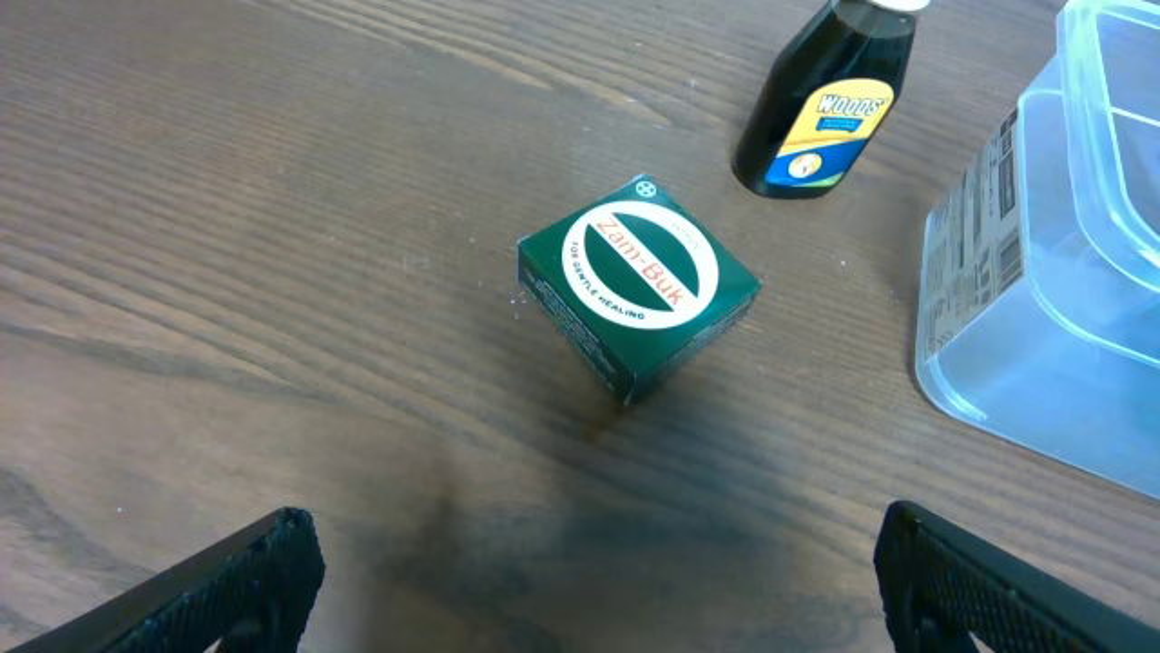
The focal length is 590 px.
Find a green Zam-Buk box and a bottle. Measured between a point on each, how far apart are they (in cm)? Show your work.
Green Zam-Buk box: pixel (642, 289), depth ≈ 20.4 cm
Bottle: pixel (831, 91), depth ≈ 22.2 cm
Offset across the image ≈ 10.6 cm
Depth offset = 22.2 − 20.4 = 1.8 cm
Straight-line distance = √(offset across the image² + depth offset²) = √(10.6² + 1.8²) = 10.8 cm
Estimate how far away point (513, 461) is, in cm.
19.4
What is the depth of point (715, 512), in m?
0.193
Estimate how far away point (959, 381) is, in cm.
20.5
